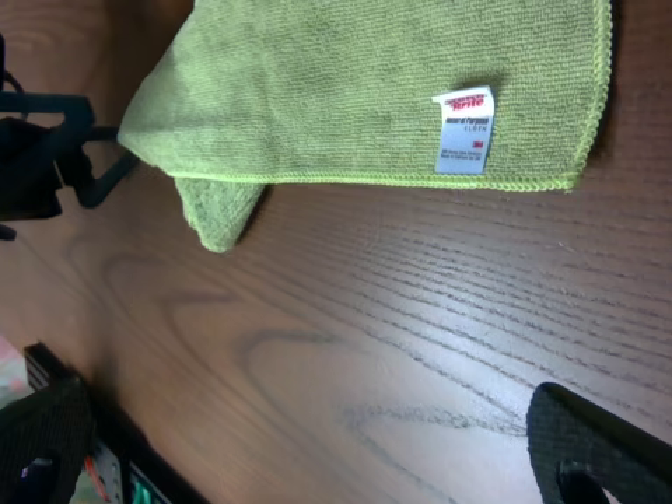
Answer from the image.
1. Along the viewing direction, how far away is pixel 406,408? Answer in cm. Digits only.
23.1
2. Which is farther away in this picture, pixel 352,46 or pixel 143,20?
pixel 143,20
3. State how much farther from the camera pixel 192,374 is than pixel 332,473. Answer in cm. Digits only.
8.3
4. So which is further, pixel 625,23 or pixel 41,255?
pixel 41,255
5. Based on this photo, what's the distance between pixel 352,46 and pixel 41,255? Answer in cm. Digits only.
51.7
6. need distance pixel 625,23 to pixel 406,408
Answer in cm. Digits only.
18.1
